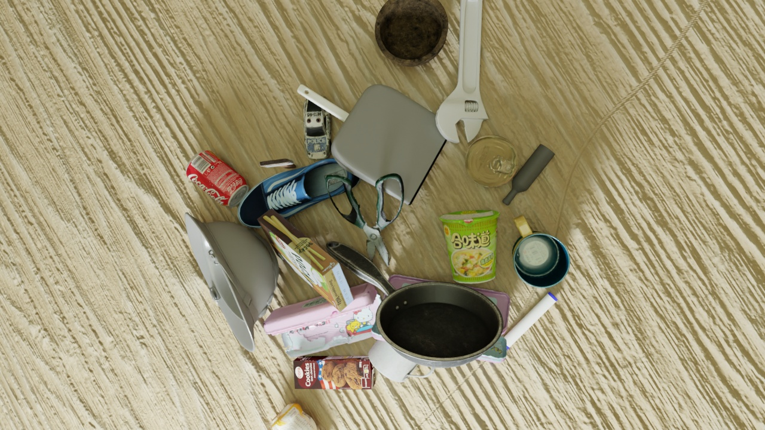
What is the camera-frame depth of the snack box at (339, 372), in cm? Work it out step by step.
Edge pixels: (293, 373), (375, 373)
Real size parallel to the image plane ≈ 14.6 cm
Size in the image = 375 − 293 = 82 px
Focal length ≈ 550 px
Distance from the camera = focal length × real size / size in the image = 550 × 14.6 / 82 = 97.9 cm
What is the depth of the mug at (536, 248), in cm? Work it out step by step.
Edge pixels: (524, 217), (524, 282)
Real size parallel to the image plane ≈ 10.4 cm
Size in the image = 282 − 217 = 65 px
Distance from the camera = focal length × real size / size in the image = 550 × 10.4 / 65 = 88.0 cm
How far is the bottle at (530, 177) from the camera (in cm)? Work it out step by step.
Edge pixels: (548, 148), (503, 203)
Real size parallel to the image plane ≈ 11.8 cm
Size in the image = √((548 − 503)² + (203 − 148)²) = 71 px
Distance from the camera = focal length × real size / size in the image = 550 × 11.8 / 71 = 91.4 cm
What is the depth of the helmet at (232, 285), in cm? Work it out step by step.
Edge pixels: (190, 214), (249, 351)
Real size parallel to the image plane ≈ 26.1 cm
Size in the image = √((249 − 190)² + (351 − 214)²) = 149 px
Distance from the camera = focal length × real size / size in the image = 550 × 26.1 / 149 = 96.3 cm
